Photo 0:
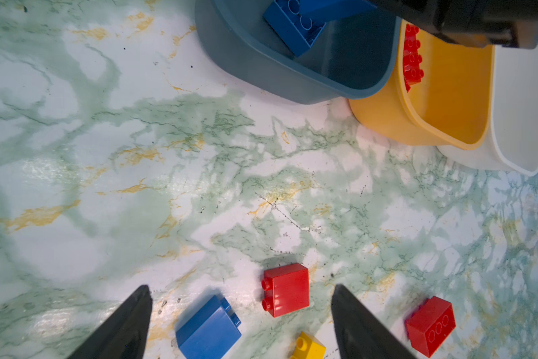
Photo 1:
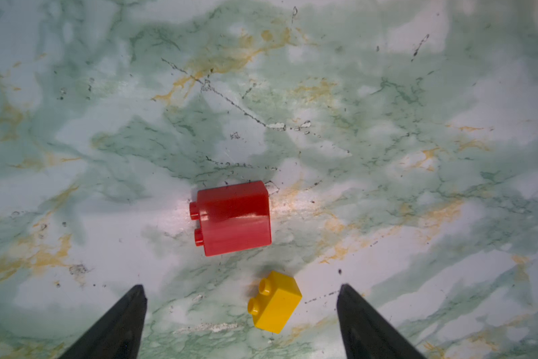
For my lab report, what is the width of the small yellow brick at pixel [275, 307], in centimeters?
2.4
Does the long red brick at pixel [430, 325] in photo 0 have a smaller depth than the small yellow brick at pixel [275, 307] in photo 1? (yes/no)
no
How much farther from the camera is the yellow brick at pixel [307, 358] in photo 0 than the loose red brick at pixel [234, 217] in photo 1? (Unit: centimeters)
8.1
